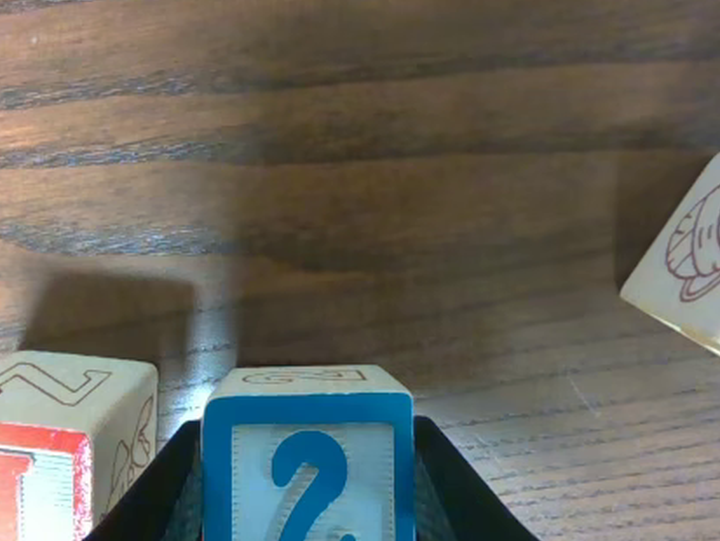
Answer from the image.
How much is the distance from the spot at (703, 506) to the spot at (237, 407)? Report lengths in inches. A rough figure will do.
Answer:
4 inches
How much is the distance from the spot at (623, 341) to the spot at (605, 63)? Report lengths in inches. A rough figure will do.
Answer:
2 inches
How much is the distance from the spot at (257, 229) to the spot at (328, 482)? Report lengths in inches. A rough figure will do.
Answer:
2 inches
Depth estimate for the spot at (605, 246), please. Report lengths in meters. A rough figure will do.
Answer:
0.11 meters
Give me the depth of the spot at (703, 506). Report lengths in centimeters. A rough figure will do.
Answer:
12 centimeters
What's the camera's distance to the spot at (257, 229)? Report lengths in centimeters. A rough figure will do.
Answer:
11 centimeters
